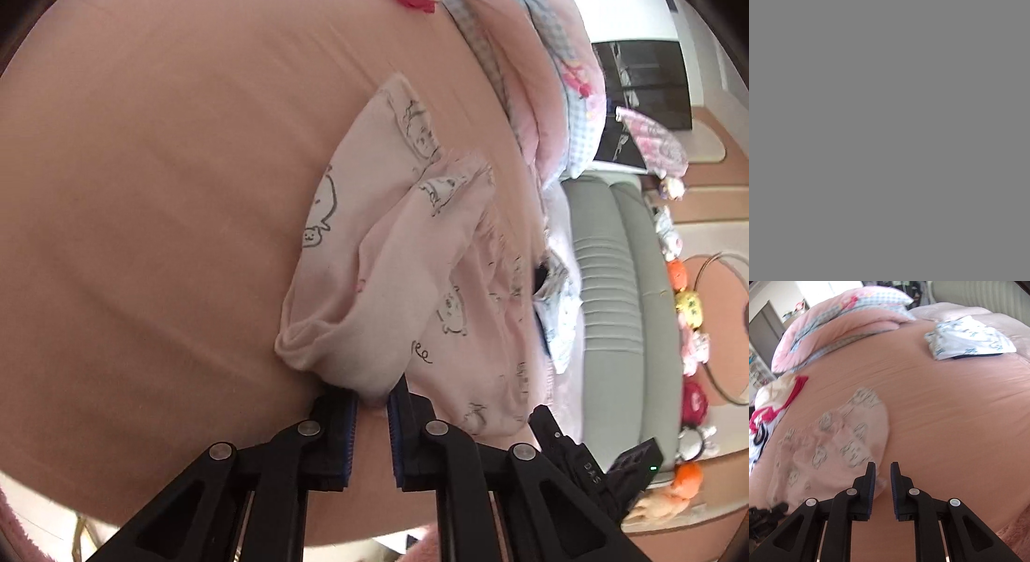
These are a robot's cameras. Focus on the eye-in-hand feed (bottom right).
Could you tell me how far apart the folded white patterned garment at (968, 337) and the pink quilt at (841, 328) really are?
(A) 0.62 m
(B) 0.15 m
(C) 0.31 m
A
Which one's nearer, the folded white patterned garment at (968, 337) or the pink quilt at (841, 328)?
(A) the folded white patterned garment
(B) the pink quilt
A
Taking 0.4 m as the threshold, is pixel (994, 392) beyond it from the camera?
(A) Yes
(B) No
B
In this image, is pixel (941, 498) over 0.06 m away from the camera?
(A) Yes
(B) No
A
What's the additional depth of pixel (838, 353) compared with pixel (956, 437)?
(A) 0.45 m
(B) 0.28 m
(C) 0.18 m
A
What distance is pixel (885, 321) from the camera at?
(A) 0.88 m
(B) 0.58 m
B
